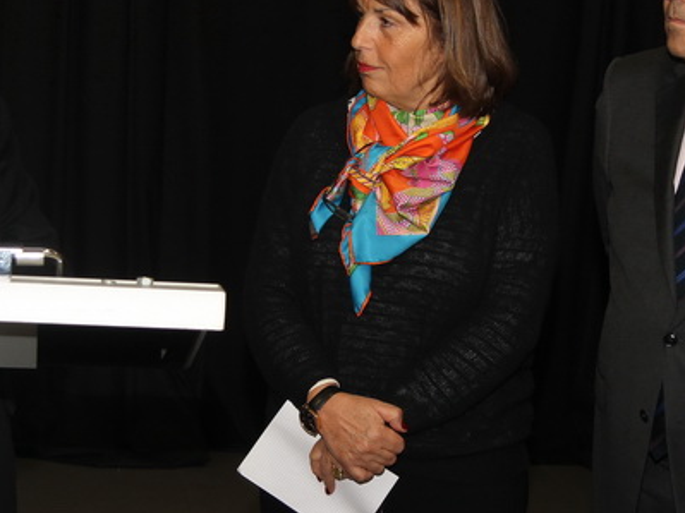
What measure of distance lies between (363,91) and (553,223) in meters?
0.42

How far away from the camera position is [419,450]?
245 cm

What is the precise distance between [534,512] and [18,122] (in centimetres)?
243

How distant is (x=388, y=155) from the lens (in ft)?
8.11

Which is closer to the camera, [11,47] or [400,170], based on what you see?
[400,170]

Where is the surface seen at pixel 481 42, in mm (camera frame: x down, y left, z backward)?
(-370, -240, -2483)

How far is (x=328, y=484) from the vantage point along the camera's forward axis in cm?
245

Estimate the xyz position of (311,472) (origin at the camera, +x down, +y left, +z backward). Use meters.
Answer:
(0.37, 0.05, -2.50)

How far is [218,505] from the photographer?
199 inches

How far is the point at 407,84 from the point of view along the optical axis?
8.15 ft

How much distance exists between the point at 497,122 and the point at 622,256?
1.06 ft

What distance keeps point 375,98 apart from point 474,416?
582 mm

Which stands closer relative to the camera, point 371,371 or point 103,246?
point 371,371

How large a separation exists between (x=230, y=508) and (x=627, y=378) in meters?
2.80

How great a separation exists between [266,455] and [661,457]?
67cm

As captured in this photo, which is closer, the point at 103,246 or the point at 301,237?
the point at 301,237

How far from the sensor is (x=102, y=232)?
5.60 metres

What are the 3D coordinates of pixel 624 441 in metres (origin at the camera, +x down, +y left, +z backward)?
(0.31, -0.48, -2.45)

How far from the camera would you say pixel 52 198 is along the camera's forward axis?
5.56 metres

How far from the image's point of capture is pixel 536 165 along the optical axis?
252 centimetres

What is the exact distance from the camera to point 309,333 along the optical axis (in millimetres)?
2514
